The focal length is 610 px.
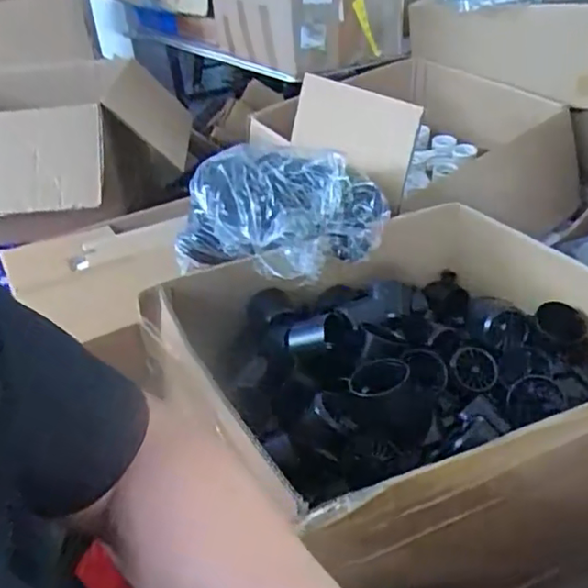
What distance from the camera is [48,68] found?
5.399 feet

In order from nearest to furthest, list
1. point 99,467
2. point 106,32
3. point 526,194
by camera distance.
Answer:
point 99,467, point 526,194, point 106,32

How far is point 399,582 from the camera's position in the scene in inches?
20.31

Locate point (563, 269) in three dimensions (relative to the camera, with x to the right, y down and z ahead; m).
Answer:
(0.332, -0.031, 0.745)

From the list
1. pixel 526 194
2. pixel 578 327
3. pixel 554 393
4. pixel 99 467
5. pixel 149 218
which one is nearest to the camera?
pixel 99 467

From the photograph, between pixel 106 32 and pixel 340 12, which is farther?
pixel 106 32

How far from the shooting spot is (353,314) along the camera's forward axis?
0.75 m

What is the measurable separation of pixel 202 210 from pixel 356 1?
2.926 ft

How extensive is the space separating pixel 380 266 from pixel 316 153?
18.2 cm

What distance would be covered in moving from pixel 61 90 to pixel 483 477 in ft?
4.93

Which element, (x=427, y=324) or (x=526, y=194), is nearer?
(x=427, y=324)

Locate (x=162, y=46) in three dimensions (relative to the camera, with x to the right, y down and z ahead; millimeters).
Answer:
(-505, -954, 2349)

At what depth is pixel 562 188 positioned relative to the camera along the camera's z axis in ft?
3.95

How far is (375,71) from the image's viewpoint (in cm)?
160.0

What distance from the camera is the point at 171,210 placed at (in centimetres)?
106.3

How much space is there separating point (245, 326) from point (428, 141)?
97.3cm

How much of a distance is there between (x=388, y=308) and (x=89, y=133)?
72.9cm

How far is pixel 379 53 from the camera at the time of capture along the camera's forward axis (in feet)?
4.98

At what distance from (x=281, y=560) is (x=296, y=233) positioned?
51.5cm

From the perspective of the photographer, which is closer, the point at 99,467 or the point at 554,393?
the point at 99,467

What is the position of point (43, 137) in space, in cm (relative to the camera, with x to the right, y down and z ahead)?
(-50.7, -31.8, 123.9)

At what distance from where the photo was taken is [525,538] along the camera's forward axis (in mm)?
563

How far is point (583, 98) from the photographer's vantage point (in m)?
1.31
